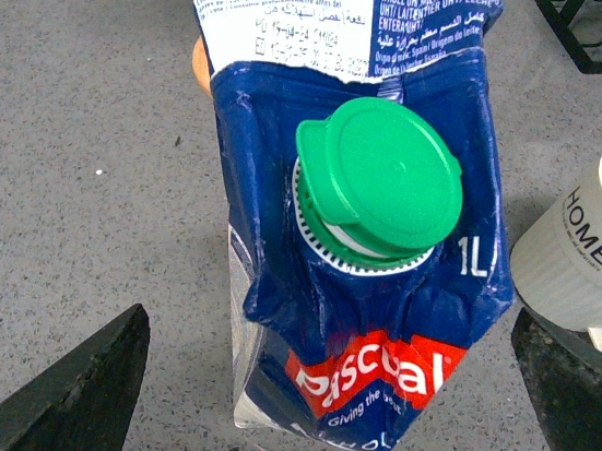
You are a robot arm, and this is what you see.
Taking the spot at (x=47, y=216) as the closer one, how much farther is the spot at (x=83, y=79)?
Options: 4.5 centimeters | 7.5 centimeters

7.5 centimeters

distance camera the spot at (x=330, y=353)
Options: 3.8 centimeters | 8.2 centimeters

8.2 centimeters

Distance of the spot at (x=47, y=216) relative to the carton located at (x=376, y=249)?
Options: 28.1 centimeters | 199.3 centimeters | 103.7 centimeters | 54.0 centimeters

28.1 centimeters

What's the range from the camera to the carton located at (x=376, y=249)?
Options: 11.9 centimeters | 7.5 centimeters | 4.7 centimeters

7.5 centimeters

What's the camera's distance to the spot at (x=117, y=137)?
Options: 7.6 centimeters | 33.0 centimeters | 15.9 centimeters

33.0 centimeters

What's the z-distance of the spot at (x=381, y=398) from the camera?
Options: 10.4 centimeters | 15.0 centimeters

10.4 centimeters

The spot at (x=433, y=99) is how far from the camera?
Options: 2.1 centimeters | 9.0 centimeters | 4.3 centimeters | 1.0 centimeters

9.0 centimeters

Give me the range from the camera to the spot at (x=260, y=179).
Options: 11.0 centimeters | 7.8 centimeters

7.8 centimeters

